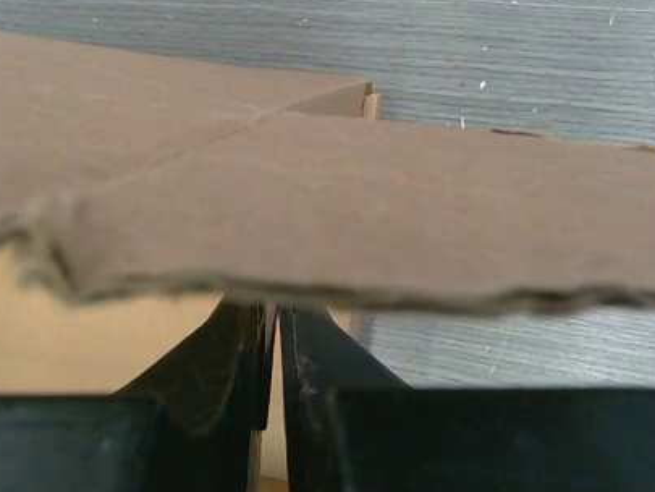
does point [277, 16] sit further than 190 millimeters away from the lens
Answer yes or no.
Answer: yes
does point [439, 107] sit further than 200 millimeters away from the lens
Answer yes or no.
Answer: yes
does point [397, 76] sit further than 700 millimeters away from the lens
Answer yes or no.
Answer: no
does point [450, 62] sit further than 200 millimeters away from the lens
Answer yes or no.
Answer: yes
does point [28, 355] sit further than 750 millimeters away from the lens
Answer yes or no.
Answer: no
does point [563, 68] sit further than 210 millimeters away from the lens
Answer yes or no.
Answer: yes
